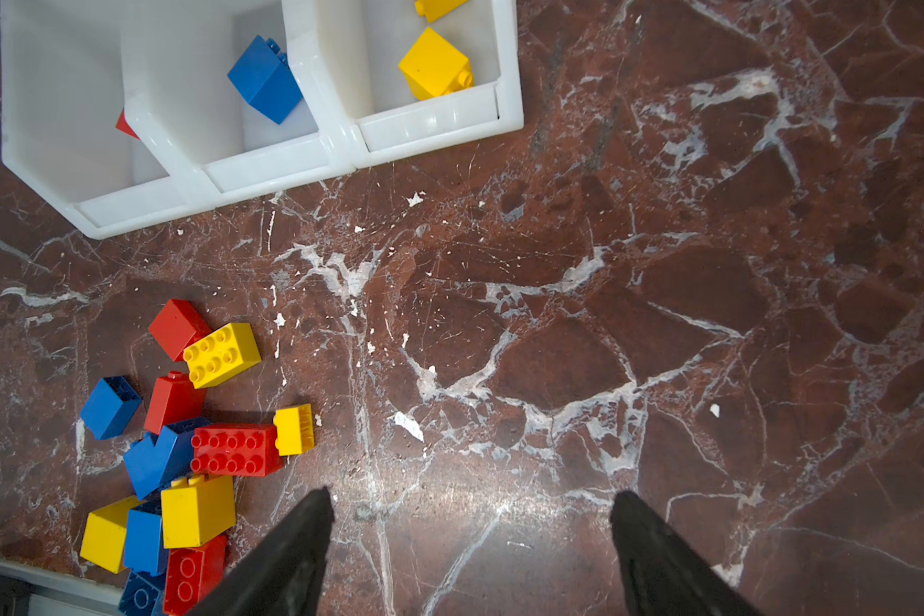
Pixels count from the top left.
Q1. Gripper to the right of the blue brick located at [260, 75]?
A1. Yep.

Q2. For the blue brick located at [260, 75] to reach the small yellow brick located at [292, 420], which vertical direction in the image does it need to move?
A2. Down.

Q3. Quick check: is the gripper on the right side of the small yellow brick located at [292, 420]?
A3. Yep.

